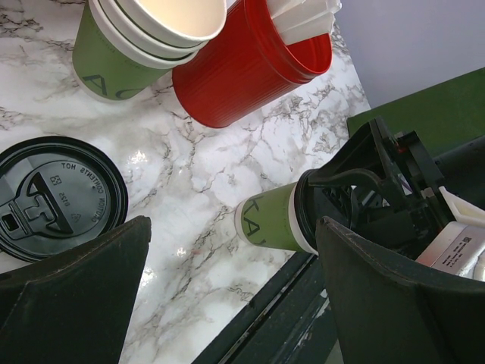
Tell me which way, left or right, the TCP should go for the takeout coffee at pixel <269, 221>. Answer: Right, as far as I can tell.
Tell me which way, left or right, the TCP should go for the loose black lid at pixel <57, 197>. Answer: Left, as far as I can tell.
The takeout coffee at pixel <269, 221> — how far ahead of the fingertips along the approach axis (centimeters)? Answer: Around 9.4 cm forward.
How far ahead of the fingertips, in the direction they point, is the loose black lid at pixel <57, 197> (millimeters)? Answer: 51 mm along the approach axis.
